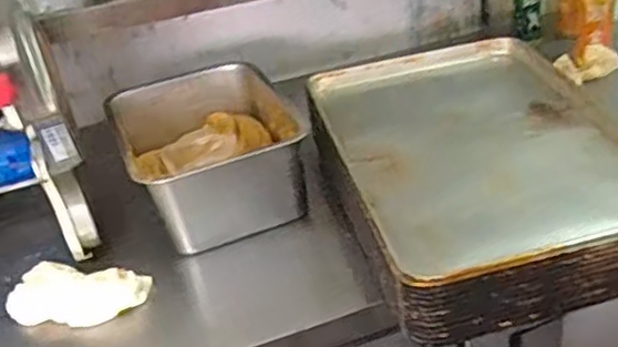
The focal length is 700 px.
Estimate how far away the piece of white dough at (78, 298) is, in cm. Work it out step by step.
Endpoints: (8, 294), (148, 296)
Physical size ≈ 19.2 cm
Size in pixels = √((148 - 8)² + (296 - 294)²) = 140 px
Depth = focal length × physical size / size in pixels = 700 × 19.2 / 140 = 96.0 cm
